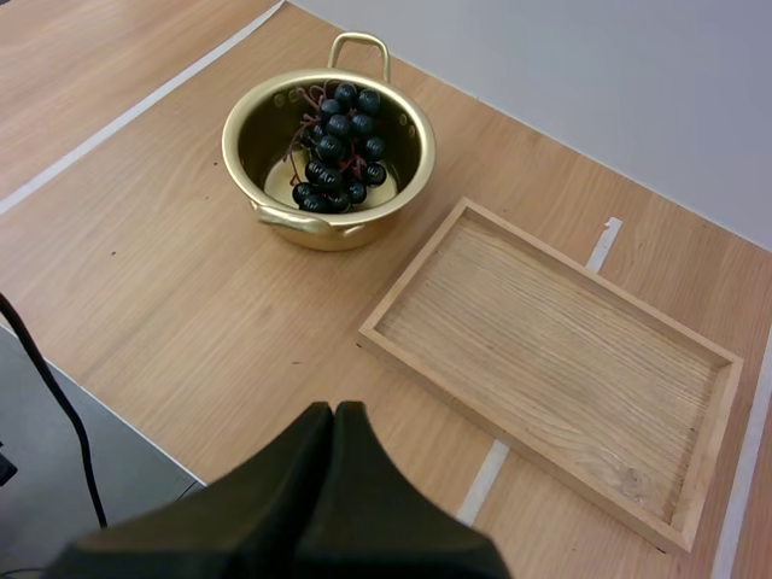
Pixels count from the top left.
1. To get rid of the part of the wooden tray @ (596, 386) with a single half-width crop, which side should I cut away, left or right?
right
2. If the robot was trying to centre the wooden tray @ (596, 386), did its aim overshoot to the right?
no
